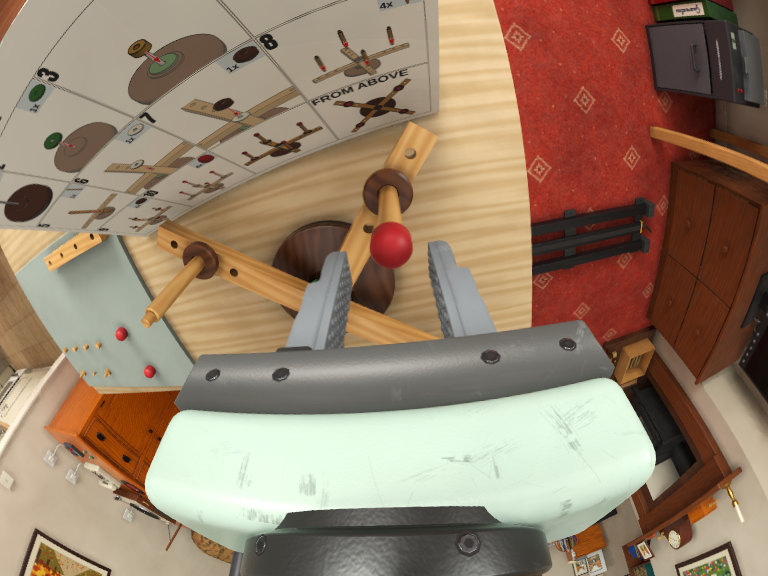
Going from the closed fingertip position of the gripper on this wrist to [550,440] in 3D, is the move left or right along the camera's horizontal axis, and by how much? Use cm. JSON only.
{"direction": "right", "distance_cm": 2.8}

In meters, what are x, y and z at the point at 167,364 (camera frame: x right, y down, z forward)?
(-0.415, 0.146, 0.497)

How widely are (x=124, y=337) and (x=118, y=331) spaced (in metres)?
0.016

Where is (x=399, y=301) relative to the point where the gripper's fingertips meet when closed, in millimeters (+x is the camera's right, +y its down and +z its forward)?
(18, 31, 264)

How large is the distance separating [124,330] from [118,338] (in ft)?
0.065

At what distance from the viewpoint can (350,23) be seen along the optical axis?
0.142m

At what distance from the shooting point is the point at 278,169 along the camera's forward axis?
329 millimetres

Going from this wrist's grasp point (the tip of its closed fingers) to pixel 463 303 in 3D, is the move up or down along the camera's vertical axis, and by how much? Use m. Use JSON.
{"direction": "down", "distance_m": 0.018}

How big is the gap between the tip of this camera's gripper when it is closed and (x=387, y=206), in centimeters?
6.6

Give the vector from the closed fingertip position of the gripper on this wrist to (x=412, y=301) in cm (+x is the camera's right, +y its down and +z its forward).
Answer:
(3.6, 3.1, 26.4)

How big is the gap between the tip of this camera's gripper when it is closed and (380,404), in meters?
0.107

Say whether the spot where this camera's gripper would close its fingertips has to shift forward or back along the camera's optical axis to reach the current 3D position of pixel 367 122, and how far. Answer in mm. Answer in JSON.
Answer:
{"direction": "forward", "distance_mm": 119}

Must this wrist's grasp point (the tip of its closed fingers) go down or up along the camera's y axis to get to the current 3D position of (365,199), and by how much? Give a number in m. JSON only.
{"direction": "up", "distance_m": 0.064}

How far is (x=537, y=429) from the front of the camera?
51 millimetres

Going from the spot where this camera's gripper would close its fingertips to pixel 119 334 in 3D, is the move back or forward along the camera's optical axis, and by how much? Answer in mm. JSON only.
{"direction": "forward", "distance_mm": 272}

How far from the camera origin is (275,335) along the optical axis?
0.462m

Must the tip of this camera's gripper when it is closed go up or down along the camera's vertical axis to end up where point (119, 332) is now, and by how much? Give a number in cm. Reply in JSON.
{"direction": "down", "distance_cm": 9.5}

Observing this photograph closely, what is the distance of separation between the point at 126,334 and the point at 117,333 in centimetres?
1.9

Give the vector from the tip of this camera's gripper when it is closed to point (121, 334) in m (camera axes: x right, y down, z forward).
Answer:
(-0.485, 0.098, 0.275)

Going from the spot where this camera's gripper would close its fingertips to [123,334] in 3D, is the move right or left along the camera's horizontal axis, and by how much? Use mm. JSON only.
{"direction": "left", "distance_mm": 483}
